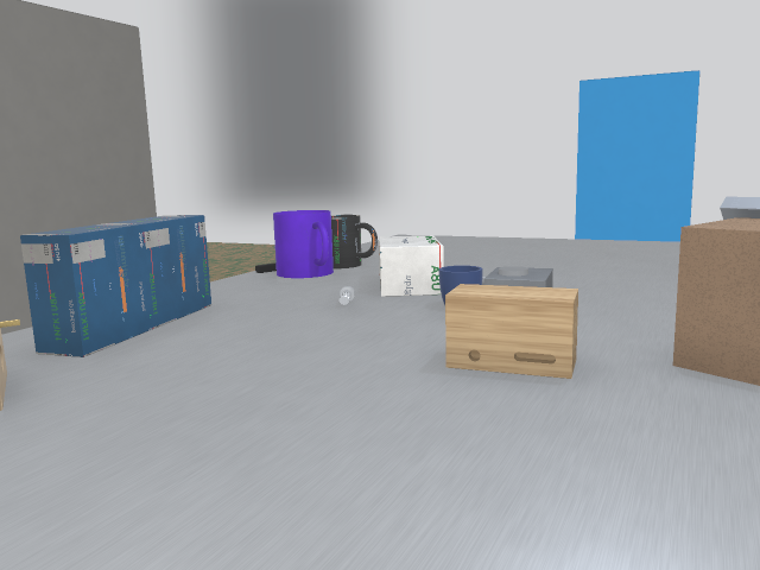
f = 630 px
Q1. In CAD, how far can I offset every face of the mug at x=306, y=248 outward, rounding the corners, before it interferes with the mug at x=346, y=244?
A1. approx. 0.3in

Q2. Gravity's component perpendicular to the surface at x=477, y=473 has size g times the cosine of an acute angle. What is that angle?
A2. approx. 0 deg

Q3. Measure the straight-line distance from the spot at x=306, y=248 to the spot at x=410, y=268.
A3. approx. 8.4in

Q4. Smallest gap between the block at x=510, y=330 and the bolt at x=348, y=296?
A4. approx. 8.4in

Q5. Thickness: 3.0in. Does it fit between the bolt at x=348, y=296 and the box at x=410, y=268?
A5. no

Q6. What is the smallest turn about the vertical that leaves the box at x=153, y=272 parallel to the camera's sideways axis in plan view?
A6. approx. 74 deg

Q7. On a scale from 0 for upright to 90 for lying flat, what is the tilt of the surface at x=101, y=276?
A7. approx. 0 deg

